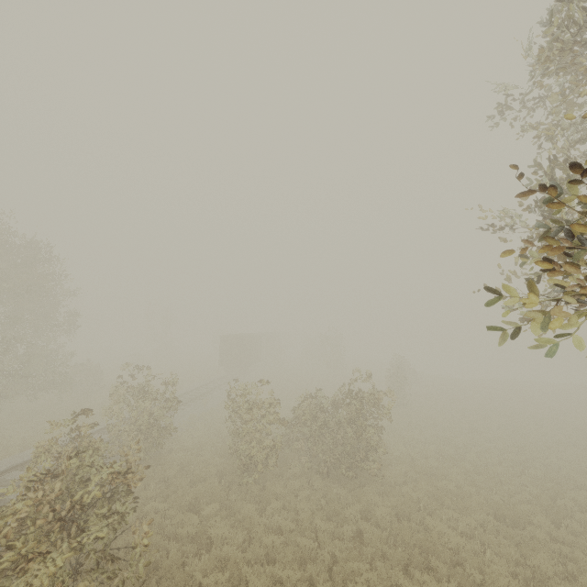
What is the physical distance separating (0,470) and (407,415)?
893 inches

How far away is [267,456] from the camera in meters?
12.5

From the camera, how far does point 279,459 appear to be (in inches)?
582

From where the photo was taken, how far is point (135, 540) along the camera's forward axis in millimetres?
6348

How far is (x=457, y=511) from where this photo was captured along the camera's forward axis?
35.4 feet

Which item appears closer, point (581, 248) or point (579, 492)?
point (581, 248)

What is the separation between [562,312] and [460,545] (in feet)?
34.5

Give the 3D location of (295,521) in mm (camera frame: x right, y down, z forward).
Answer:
(79, 7869, 10133)

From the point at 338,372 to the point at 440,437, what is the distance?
25.0 meters

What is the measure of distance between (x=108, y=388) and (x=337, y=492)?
25146 millimetres

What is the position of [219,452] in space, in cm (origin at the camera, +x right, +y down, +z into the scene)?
(-378, 815, 1502)

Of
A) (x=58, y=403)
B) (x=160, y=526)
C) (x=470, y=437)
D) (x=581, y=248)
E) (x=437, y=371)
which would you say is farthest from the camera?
(x=437, y=371)

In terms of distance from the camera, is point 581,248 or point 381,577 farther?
point 381,577

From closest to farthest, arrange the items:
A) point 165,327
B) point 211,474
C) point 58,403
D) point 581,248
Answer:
point 581,248, point 211,474, point 58,403, point 165,327

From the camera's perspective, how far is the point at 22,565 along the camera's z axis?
5.32m

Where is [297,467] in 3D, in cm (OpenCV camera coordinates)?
(18, 772, 1303)

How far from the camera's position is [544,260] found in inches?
95.3

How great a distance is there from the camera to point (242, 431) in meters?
13.1

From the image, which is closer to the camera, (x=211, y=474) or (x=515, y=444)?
(x=211, y=474)

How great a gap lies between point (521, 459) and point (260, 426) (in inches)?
559

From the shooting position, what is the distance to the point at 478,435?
61.7ft
